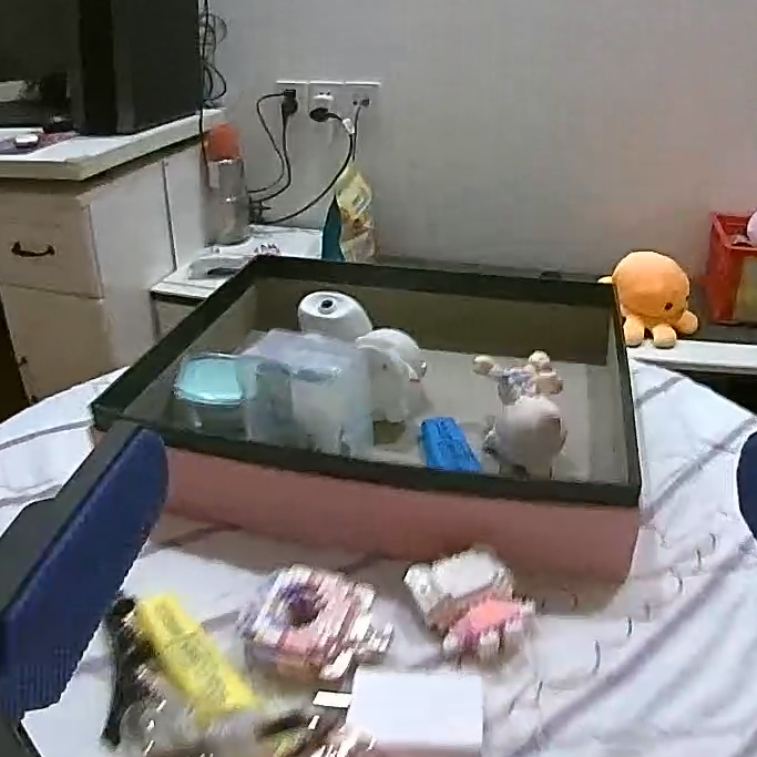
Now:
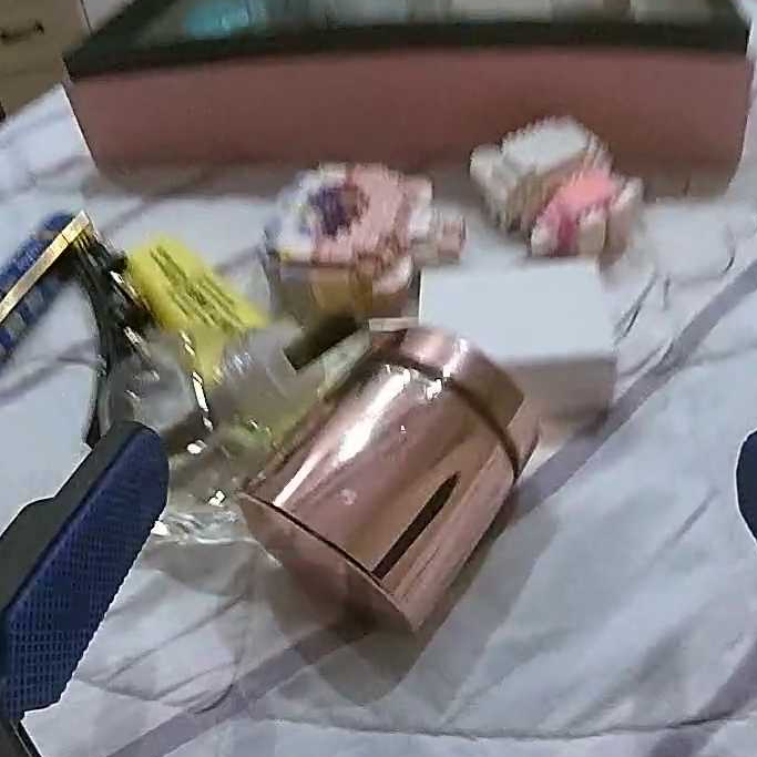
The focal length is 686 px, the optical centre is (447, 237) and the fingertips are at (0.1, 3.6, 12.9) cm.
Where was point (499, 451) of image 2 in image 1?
out of view
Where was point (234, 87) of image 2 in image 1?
[229, 475]
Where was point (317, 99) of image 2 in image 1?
[294, 497]
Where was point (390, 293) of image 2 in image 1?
[332, 677]
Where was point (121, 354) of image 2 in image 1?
[134, 692]
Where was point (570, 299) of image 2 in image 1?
[457, 704]
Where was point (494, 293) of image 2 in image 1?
[405, 691]
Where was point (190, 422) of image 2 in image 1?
[186, 749]
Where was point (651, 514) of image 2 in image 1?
out of view
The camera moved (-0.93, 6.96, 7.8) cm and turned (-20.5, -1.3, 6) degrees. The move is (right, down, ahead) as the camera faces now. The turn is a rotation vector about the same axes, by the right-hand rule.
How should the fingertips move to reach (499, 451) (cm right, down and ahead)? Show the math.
In image 1: out of view, so can't triangulate
Estimated depth ≈ 13.0 cm
Right of the camera = (x − centre x) × depth ÷ focal length = (499 − 447) × 13.0 ÷ 686 = 1.0 cm
Down from the camera = (y − centre y) × depth ÷ focal length = (451 − 237) × 13.0 ÷ 686 = 4.1 cm
Offset = (right, down, depth) − fingertips = (1.0, 4.1, 13.0) − (0.1, 3.6, 12.9) = (0.9, 0.5, 0.1) cm
Is that point where the fingertips would close? yes
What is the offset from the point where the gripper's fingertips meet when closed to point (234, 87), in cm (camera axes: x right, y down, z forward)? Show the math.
In image 1: (229, 475)
Lens distortion: too large to triangulate
Estimated depth ≈ 25.3 cm
Right of the camera ≈ -8.3 cm
Down from the camera ≈ -5.8 cm
Offset = (right, down, depth) − fingertips = (-8.3, -5.8, 25.3) − (0.1, 3.6, 12.9) = (-8.4, -9.4, 12.4) cm
Is that point where the fingertips would close? no
